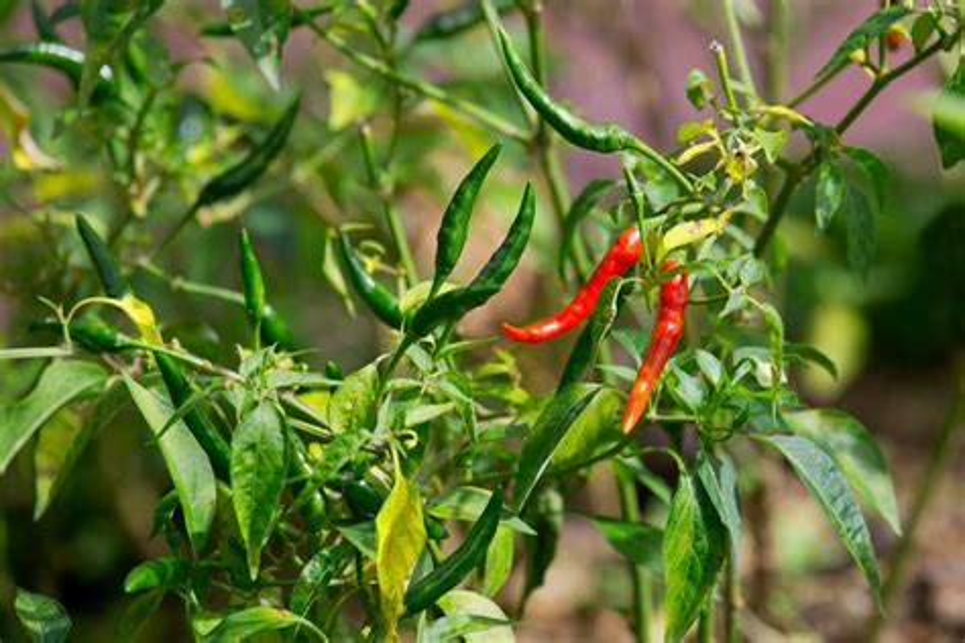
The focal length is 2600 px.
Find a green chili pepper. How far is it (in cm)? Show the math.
Position in the image: (459, 218)
Opposite edges: (430, 298), (497, 143)
Size in pixels = sqrt((497 - 430)^2 + (298 - 143)^2) = 169 px
Real size: about 5.7 cm
Depth = focal length * real size / size in pixels = 2600 * 5.7 / 169 = 87.7 cm
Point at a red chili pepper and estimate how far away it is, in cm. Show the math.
Position in the image: (658, 344)
Opposite edges: (628, 432), (683, 273)
Size in pixels = sqrt((683 - 628)^2 + (432 - 273)^2) = 168 px
Real size: about 5.7 cm
Depth = focal length * real size / size in pixels = 2600 * 5.7 / 168 = 88.2 cm
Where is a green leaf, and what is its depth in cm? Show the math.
Position in the image: (180, 462)
Opposite edges: (125, 373), (206, 540)
Size in pixels = sqrt((206 - 125)^2 + (540 - 373)^2) = 186 px
Real size: about 6.2 cm
Depth = focal length * real size / size in pixels = 2600 * 6.2 / 186 = 86.7 cm
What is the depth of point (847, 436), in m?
1.004
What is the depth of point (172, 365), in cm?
88.6
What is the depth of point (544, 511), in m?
1.031
